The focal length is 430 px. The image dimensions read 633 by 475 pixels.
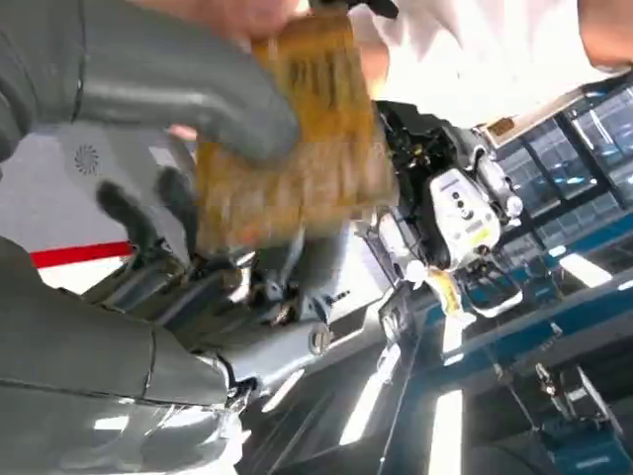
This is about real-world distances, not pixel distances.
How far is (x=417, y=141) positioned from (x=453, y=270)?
1.974ft

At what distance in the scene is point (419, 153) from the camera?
1.956 m

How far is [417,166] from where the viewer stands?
1.958 metres

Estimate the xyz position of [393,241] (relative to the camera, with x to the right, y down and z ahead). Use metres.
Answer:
(0.324, 0.020, 1.854)

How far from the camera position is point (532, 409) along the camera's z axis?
6.540ft

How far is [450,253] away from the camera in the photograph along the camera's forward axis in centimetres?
184.2

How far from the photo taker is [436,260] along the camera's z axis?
189.8cm

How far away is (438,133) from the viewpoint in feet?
6.644

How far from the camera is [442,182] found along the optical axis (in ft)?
6.011

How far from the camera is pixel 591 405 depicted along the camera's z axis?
1.838 m

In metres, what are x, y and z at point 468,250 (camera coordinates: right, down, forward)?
(0.636, 0.057, 1.840)

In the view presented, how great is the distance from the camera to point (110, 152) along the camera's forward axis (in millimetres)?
1290

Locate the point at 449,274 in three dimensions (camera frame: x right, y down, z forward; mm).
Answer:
(589, 166, 1942)
